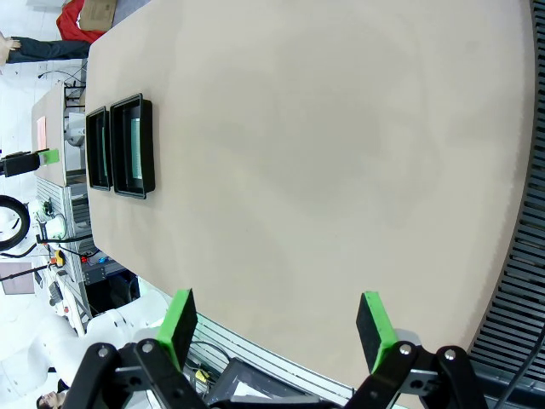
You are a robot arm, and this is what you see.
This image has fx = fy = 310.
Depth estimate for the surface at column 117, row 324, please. 71.8 centimetres.
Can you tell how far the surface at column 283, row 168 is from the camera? 36.0 centimetres.
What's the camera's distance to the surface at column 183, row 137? 46.1 centimetres.
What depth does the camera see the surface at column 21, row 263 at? 193.6 centimetres.
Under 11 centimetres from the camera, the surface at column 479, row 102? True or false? False.
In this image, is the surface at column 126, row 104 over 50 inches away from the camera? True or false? False.
